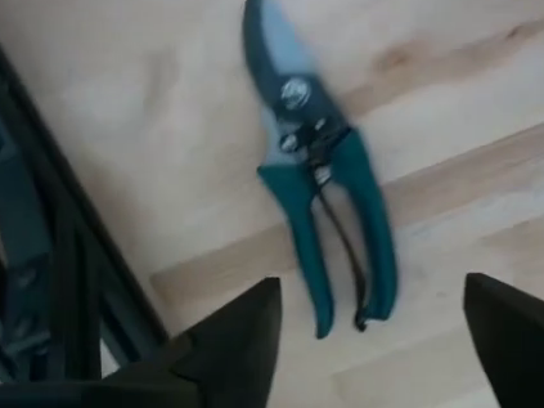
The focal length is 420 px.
Relative to the end effector, the pruning shears at pixel [305, 229] falls on the left.
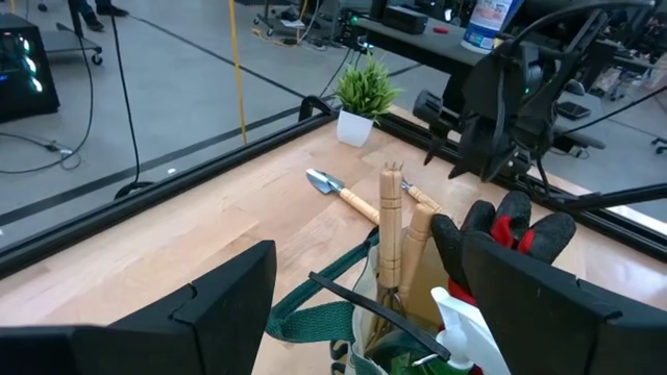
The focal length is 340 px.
Relative to the end effector, the red-and-black glove at pixel [510, 225] falls on the right.
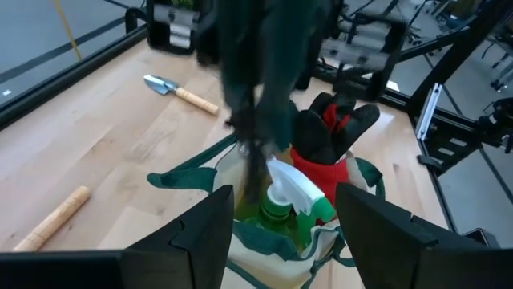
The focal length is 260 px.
Relative to the end effector, the red-and-black glove at pixel [329, 137] falls on the right.
